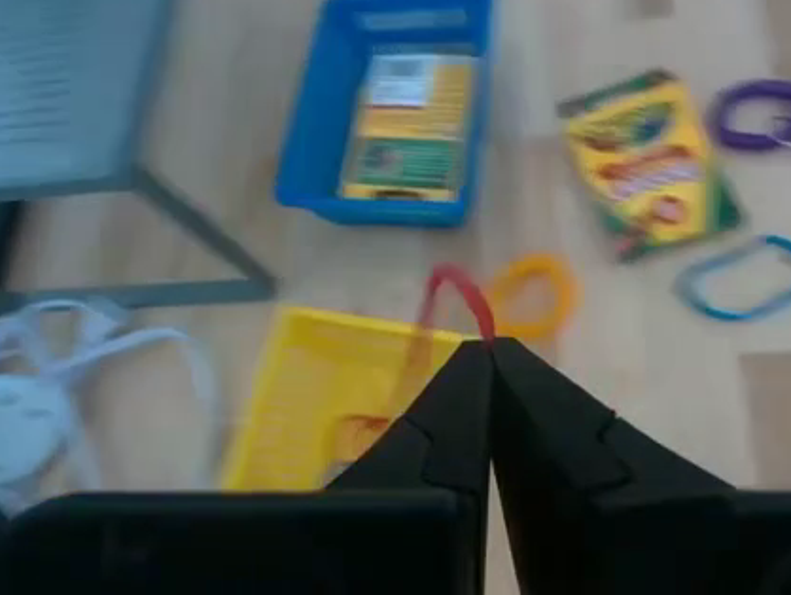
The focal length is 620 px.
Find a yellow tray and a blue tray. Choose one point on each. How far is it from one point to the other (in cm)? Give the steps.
Yellow tray: pixel (330, 368), depth: about 36.0 cm
Blue tray: pixel (371, 23), depth: about 40.8 cm
Difference across the image: about 22.2 cm
Depth difference = 40.8 - 36.0 = 4.8 cm
Total distance = sqrt(difference across the image^2 + depth difference^2) = sqrt(22.2^2 + 4.8^2) = 22.7 cm
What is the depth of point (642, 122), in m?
0.365
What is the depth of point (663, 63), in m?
0.390
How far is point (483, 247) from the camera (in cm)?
37.2
